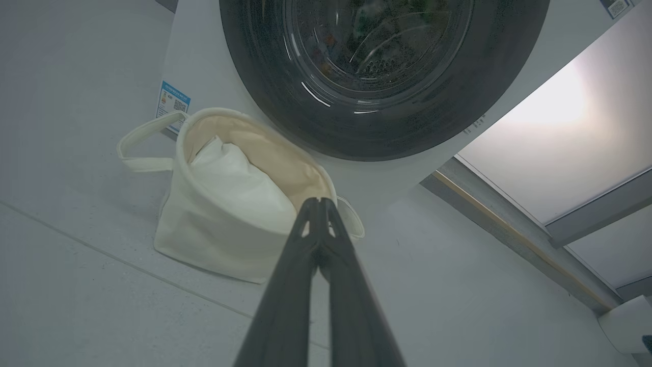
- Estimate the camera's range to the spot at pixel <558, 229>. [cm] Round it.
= 183
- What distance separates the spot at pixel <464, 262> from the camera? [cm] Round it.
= 107
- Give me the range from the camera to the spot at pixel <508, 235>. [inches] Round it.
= 57
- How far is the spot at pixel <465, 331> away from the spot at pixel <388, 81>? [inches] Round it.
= 33
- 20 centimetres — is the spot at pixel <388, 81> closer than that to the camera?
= No.
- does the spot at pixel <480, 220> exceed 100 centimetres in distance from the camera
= Yes.
